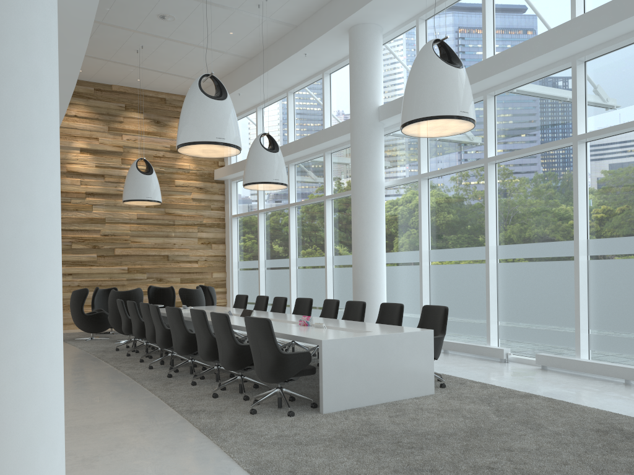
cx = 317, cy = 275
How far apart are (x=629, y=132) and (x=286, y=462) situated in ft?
19.6

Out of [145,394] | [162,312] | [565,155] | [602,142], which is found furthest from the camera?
[162,312]

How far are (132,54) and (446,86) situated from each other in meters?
9.69

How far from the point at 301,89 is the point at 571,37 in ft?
26.0

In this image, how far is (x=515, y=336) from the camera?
8.54 meters

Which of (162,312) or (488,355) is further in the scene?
(162,312)

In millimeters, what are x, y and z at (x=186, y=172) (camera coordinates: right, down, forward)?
(-3851, -3054, 16225)

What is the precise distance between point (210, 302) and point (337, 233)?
3.60 m

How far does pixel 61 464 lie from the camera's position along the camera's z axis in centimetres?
297

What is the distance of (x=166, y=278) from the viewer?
52.2 feet

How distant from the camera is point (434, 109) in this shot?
6085 millimetres

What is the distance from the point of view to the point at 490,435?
4613 millimetres

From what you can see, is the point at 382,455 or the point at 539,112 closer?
the point at 382,455

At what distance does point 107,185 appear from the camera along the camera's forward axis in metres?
15.1

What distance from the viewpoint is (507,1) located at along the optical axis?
28.1ft

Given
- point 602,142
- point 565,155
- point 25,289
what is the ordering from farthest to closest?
point 565,155 → point 602,142 → point 25,289

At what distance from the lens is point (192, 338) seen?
733 cm

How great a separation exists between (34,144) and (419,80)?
4.58m

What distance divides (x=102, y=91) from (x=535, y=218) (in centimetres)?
1219

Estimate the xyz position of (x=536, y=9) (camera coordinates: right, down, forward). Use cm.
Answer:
(324, -393, 811)

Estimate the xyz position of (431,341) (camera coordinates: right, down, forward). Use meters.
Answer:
(1.29, 0.75, 6.17)

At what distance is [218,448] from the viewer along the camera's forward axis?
4.40 m

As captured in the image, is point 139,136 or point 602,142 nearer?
point 602,142
